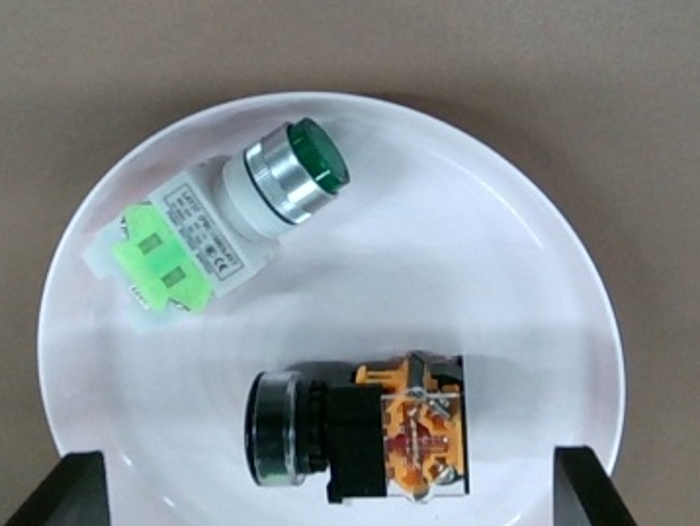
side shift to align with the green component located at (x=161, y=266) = left 5.2cm
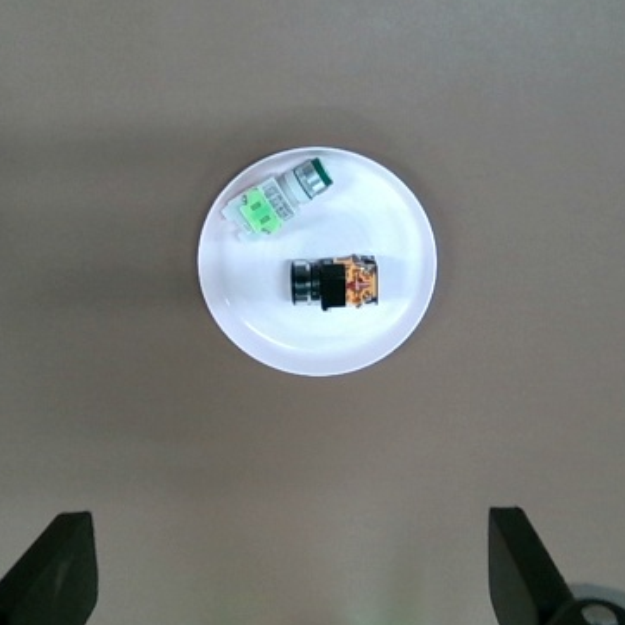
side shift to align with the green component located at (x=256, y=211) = left 4.4cm
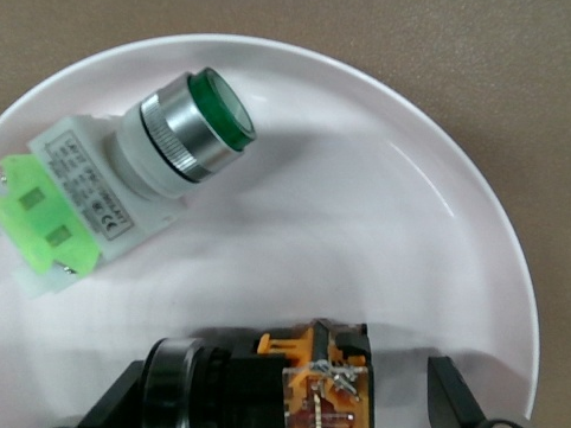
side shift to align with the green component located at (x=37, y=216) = left 6.5cm
